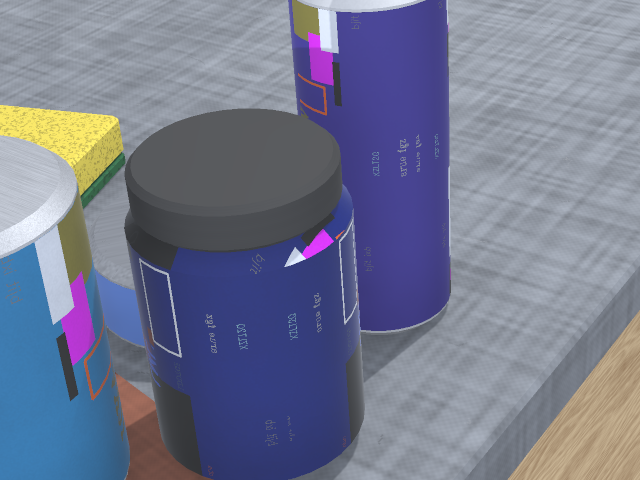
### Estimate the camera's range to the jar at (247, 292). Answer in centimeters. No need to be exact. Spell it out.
Thirty-five centimetres.

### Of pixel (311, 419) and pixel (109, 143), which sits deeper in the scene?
Pixel (109, 143).

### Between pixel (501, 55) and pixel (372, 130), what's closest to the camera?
Pixel (372, 130).

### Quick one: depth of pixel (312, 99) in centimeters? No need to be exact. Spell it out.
Forty-one centimetres.

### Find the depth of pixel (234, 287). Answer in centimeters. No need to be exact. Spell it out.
Thirty-four centimetres.

